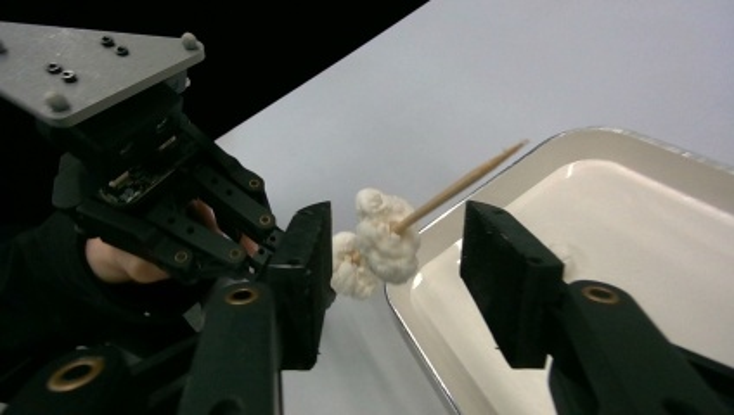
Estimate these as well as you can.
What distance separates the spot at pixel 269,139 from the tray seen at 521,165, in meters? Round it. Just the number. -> 0.30
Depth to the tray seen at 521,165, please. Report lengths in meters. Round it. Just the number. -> 0.21
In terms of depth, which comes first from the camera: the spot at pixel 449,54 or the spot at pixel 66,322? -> spot at pixel 66,322
